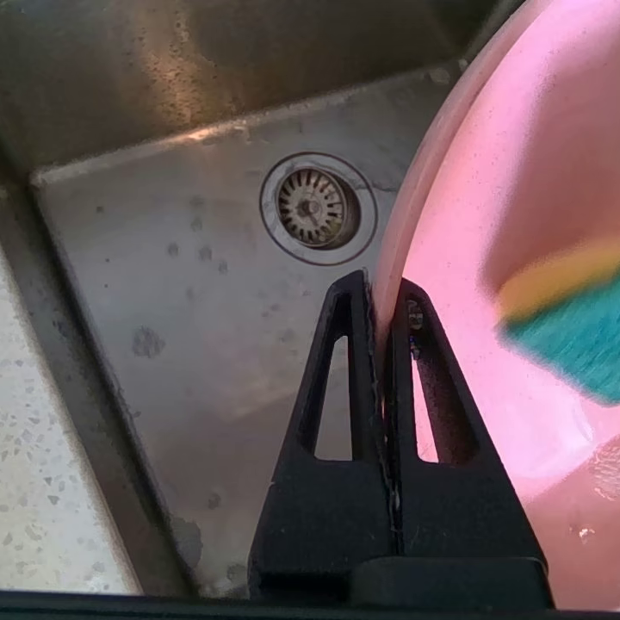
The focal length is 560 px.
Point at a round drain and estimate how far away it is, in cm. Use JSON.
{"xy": [319, 213], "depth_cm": 53.7}
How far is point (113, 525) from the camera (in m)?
0.25
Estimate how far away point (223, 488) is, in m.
0.46
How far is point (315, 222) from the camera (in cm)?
53.3
